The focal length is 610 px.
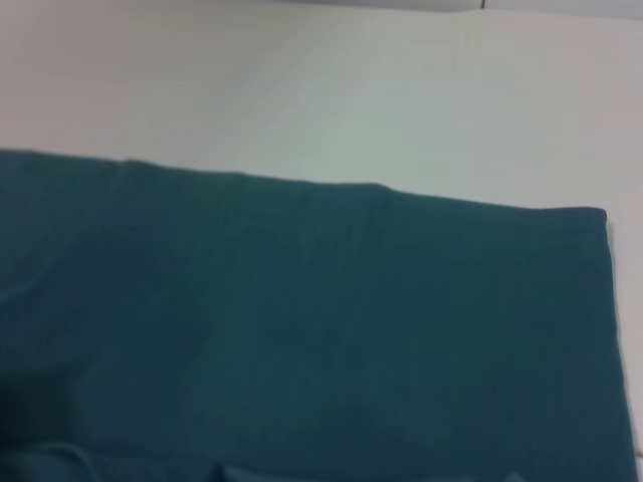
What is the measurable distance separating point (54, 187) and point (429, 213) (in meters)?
0.287

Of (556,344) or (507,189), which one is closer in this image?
(556,344)

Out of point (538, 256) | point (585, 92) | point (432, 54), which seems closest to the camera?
point (538, 256)

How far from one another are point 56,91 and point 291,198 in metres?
0.313

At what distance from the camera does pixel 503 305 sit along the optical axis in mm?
368

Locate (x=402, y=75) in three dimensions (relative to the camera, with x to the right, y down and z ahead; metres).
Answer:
(0.079, -0.177, 0.644)

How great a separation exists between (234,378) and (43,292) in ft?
0.471

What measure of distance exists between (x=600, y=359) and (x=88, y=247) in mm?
326

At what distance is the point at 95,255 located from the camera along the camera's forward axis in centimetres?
40.9

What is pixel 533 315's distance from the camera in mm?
361

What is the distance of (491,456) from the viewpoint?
0.948 ft

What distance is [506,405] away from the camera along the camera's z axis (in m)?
0.312

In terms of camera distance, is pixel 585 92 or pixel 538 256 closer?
pixel 538 256

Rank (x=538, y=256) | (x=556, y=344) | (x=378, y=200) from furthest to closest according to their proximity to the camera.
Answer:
(x=378, y=200)
(x=538, y=256)
(x=556, y=344)

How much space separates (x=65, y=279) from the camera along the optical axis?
0.391 metres

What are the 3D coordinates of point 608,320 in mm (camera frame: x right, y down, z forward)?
(163, 45, 357)

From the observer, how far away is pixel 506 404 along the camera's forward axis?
0.312 meters

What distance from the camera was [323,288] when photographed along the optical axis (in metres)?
0.383

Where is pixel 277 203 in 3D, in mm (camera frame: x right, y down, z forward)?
(-37, -31, 458)

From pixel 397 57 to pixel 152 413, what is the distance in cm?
50.3

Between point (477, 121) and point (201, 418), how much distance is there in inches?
14.95

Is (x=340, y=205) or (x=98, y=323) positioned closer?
(x=98, y=323)

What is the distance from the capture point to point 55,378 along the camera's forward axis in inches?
12.95
